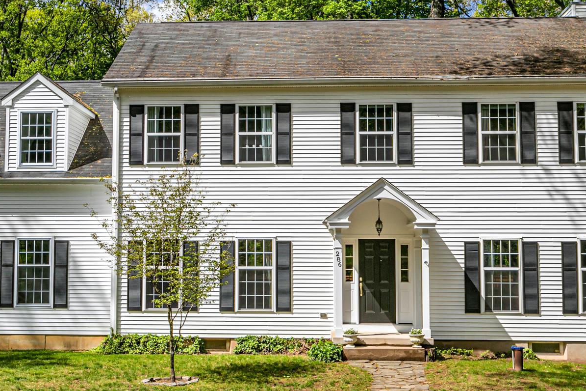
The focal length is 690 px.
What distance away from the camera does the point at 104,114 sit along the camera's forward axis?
1940 cm

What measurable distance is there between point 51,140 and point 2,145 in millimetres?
1777

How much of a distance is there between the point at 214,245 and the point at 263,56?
537 cm

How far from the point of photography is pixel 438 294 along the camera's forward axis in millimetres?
17540

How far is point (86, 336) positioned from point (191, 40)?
885 centimetres

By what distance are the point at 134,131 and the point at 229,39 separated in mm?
4302

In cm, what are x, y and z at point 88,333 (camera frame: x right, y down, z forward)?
(-526, 354, 1764)

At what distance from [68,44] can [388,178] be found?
885 inches

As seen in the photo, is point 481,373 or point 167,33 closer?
point 481,373

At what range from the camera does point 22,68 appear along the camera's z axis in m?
32.5

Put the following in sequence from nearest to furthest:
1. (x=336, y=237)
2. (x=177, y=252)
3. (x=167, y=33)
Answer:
(x=177, y=252) → (x=336, y=237) → (x=167, y=33)

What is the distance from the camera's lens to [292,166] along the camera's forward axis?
17.9 meters

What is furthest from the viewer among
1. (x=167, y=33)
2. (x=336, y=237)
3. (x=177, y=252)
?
(x=167, y=33)

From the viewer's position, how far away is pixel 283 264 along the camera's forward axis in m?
17.6

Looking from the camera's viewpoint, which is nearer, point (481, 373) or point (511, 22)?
point (481, 373)

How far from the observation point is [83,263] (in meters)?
17.8

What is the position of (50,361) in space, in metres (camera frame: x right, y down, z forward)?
(-5.68, 3.87, 16.03)

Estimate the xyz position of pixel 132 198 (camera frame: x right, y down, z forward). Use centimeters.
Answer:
(-411, 8, 1754)

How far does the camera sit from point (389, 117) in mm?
18025

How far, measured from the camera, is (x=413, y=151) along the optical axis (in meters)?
17.9

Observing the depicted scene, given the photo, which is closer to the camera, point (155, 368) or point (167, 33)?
point (155, 368)

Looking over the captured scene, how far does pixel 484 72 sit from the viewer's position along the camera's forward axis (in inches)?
707

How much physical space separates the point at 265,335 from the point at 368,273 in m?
3.10
